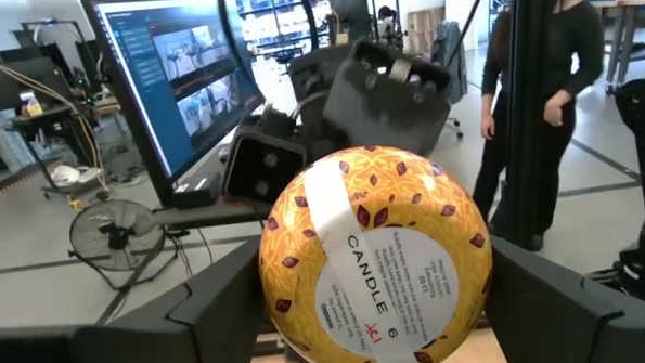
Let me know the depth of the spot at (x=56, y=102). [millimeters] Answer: Roughly 3708 mm from the viewpoint.
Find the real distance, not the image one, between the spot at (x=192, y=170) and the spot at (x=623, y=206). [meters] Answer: It's about 2.562 m.
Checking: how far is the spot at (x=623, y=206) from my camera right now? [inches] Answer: Roughly 84.7 in from the viewpoint.
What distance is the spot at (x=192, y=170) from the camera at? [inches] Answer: 41.0 in.
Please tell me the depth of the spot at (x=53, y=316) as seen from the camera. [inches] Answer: Close to 92.9 in.
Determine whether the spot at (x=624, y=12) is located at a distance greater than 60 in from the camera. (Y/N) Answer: Y
